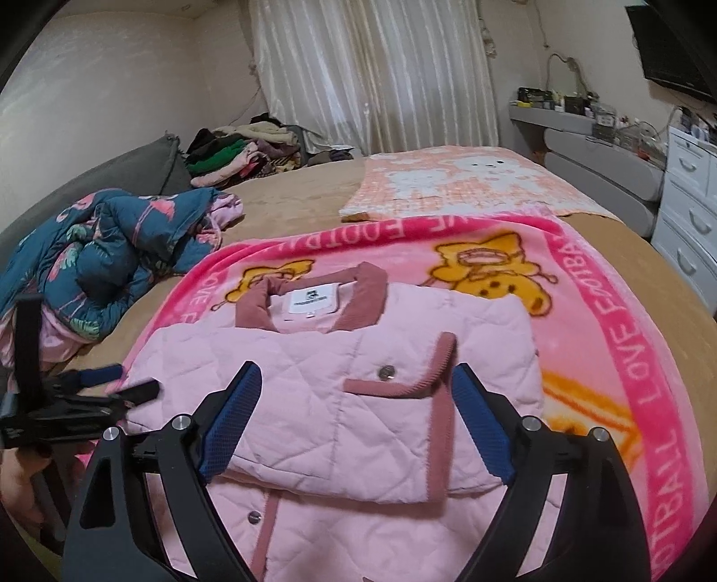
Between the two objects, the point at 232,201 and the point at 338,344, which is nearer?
the point at 338,344

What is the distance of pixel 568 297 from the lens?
0.315 m

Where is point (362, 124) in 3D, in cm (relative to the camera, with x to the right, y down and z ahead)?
(6.0, -152.4, 213.0)

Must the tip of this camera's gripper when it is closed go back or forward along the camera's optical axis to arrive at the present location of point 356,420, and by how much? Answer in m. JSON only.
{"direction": "forward", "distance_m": 0.075}

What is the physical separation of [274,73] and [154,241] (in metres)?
2.267

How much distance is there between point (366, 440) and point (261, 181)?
1.643 metres

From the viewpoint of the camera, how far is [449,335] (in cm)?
23.3

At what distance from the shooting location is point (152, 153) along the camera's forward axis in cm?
137.6

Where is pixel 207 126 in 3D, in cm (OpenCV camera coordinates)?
(-150.0, -169.0, 209.6)

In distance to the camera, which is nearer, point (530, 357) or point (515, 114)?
point (530, 357)

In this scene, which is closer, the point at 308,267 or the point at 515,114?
the point at 308,267

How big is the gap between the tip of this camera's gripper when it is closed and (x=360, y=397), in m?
0.105

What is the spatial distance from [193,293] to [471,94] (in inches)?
103.90

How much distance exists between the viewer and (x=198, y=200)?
804 mm

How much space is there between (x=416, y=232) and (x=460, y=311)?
25.2cm

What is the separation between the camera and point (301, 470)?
0.175 meters

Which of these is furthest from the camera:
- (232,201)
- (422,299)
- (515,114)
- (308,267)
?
(515,114)

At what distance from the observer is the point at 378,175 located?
102.7cm

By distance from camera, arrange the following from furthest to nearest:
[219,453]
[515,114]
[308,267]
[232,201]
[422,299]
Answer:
[515,114]
[232,201]
[308,267]
[422,299]
[219,453]

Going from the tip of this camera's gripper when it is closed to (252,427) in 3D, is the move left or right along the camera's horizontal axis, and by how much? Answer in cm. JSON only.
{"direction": "left", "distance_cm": 9.0}

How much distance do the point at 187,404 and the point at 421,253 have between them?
43.1 cm

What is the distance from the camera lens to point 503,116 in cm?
193.8

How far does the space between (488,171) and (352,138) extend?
6.021ft

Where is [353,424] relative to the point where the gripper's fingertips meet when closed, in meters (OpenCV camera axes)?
(-0.003, 0.066, 0.072)

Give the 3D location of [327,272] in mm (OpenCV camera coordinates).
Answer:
(-52, -40, 501)

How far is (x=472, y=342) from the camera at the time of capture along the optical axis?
0.244 metres

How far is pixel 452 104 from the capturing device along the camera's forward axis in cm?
196.3
